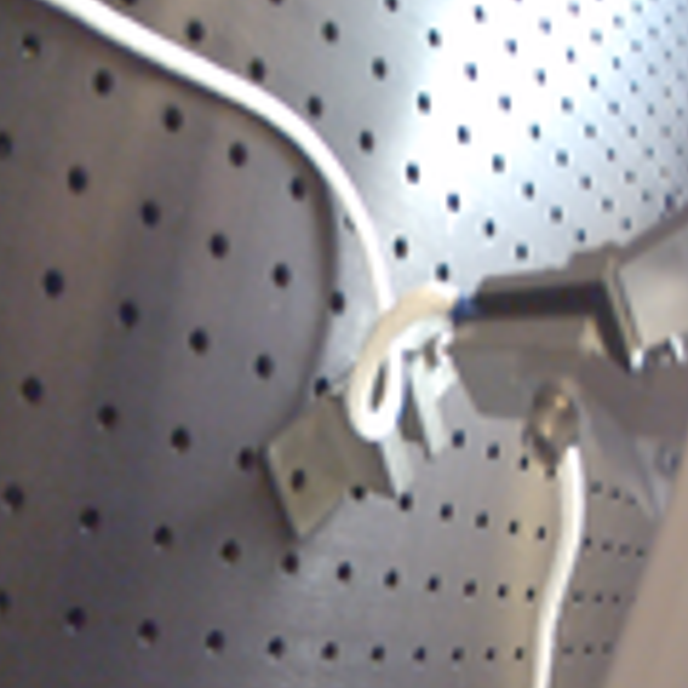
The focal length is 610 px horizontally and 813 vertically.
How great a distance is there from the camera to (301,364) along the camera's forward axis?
215 mm

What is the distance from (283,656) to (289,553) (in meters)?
0.032

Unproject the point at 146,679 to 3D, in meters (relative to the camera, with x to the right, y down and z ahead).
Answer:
(-0.066, 0.084, 0.181)

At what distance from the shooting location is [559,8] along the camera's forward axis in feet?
1.002

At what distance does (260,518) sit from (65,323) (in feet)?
0.274

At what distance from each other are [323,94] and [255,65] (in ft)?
0.089

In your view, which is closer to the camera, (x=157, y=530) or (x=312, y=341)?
(x=157, y=530)

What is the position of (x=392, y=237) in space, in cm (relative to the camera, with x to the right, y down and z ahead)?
(1.9, -3.2, 23.8)

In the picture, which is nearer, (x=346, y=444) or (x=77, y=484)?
(x=77, y=484)

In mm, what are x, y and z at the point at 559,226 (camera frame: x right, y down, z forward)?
(114, -47, 304)

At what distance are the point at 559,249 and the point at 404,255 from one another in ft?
0.355

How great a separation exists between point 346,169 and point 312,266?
3.2 centimetres

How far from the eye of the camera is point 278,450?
0.206 metres

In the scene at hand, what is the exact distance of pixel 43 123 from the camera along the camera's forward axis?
16.0cm

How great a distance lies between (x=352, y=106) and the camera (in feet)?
0.740

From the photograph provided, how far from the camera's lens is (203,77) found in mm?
183

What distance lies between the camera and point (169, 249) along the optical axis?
186mm

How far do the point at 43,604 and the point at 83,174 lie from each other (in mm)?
102

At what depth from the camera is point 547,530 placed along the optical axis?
304 millimetres

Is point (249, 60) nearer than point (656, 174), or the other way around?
point (249, 60)

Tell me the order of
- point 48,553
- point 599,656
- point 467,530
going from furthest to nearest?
1. point 599,656
2. point 467,530
3. point 48,553

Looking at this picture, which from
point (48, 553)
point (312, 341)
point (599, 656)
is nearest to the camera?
point (48, 553)

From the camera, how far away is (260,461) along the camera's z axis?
0.208 m
